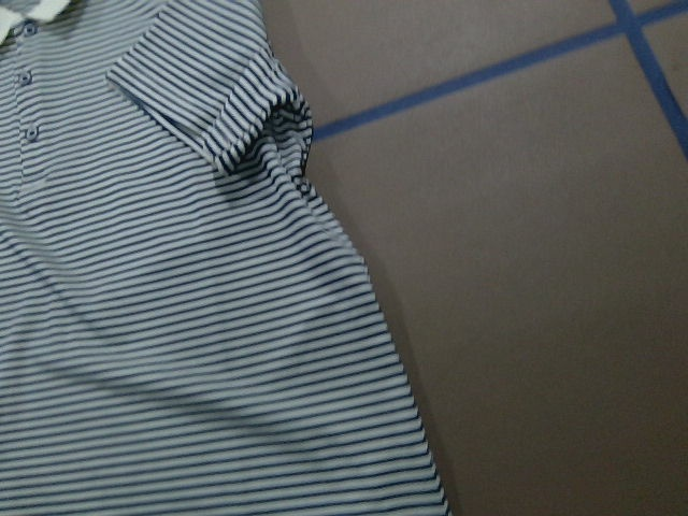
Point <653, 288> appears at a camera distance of 27 centimetres.
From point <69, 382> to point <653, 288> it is 37 centimetres.
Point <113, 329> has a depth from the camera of 34 centimetres.
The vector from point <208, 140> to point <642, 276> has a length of 28 centimetres.
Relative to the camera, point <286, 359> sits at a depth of 30 centimetres.
